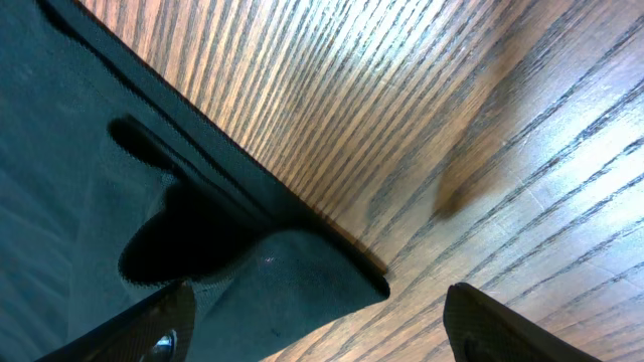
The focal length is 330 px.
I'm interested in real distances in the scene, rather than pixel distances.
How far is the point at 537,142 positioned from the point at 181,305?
10.6cm

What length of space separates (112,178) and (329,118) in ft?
0.355

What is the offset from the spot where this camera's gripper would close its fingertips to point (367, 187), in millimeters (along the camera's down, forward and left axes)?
(-32, 19, -17)

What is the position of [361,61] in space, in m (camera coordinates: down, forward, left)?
(-0.034, 0.093, -0.012)

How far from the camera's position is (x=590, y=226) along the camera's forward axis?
9.5 centimetres

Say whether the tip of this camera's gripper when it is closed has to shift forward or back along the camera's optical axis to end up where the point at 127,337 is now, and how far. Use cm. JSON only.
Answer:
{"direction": "back", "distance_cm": 3.1}

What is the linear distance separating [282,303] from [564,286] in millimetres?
112

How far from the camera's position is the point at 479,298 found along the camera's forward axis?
7.9cm

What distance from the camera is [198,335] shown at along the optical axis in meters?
0.187

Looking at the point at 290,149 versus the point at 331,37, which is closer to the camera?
the point at 331,37

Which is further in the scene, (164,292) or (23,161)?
(23,161)

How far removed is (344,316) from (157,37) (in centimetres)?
13.8

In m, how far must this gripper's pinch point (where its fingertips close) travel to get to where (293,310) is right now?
0.066

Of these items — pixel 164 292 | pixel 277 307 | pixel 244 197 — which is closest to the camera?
pixel 164 292

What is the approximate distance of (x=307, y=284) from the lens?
143mm

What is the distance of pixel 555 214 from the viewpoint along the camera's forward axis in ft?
0.318

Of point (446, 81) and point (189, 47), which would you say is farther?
point (189, 47)

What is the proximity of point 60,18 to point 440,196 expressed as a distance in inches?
5.92

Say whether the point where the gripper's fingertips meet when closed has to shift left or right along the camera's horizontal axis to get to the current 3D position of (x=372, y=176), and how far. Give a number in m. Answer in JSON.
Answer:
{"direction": "right", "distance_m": 0.018}

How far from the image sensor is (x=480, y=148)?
0.095m

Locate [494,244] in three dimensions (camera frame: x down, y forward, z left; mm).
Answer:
(22, 109, -59)

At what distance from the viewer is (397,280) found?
0.429ft

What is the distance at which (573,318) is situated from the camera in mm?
113

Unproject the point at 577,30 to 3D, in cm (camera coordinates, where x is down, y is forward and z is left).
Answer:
(-3.4, 7.4, -5.9)

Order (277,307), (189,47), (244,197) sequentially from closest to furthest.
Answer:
(189,47), (244,197), (277,307)

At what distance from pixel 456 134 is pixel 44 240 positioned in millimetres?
233

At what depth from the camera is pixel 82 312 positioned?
0.732 ft
